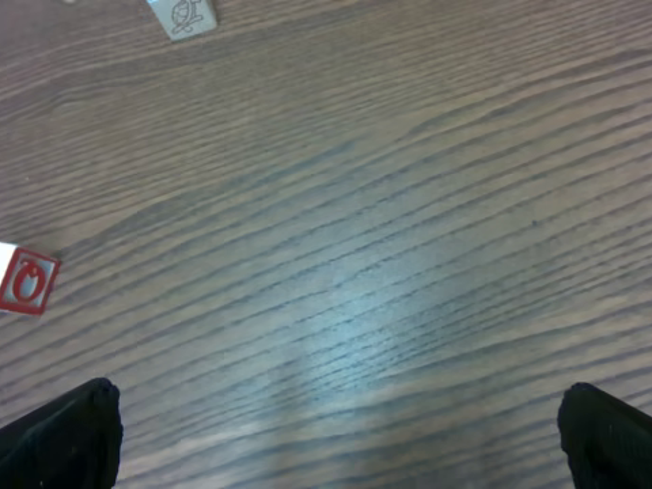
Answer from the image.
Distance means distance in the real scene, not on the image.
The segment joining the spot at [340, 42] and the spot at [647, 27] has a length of 174 millimeters.
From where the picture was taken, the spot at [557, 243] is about 208 millimeters away.
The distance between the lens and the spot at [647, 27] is 236 millimeters.
